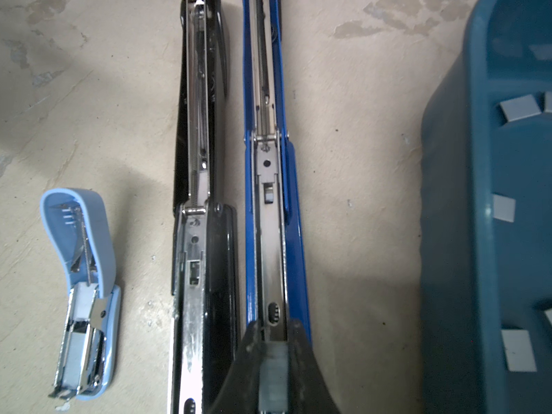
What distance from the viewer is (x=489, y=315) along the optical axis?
69 millimetres

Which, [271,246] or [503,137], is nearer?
[271,246]

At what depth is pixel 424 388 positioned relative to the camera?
4.60 inches

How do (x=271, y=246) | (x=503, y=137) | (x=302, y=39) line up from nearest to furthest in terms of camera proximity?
(x=271, y=246), (x=503, y=137), (x=302, y=39)

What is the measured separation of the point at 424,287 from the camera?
0.121 meters

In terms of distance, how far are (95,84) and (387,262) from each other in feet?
0.796

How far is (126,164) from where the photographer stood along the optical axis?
0.540 ft

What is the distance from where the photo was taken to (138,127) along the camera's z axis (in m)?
0.169

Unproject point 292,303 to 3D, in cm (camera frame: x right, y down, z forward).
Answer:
(0.8, 4.5, 11.7)

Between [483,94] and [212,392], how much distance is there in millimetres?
157

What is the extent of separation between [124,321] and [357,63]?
0.721ft

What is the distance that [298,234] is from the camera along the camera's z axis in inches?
5.02

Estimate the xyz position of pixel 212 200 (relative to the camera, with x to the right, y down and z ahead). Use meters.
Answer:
(-0.035, -0.003, 0.128)

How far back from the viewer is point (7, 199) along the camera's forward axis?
16.9 cm

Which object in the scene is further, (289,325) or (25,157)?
(25,157)

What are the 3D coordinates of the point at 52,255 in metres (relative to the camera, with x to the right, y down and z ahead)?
(-0.152, 0.031, 0.157)

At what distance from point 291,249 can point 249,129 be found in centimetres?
6.7

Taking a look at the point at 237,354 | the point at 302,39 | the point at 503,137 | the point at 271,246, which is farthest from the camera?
the point at 302,39

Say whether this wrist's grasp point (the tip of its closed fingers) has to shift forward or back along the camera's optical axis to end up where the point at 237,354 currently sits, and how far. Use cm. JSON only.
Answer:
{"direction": "back", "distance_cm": 2.0}

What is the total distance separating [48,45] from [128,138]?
119 mm

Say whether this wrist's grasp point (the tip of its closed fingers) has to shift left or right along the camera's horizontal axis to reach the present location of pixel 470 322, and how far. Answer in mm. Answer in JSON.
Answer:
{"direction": "right", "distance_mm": 64}

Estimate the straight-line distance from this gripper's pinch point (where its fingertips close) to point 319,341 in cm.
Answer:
5.0

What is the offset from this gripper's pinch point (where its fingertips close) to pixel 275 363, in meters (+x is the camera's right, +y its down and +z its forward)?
(0.001, 0.012, 0.003)

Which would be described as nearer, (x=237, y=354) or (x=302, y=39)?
(x=237, y=354)

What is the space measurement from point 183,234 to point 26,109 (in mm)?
183

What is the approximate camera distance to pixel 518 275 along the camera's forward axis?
124mm

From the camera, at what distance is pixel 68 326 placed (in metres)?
0.131
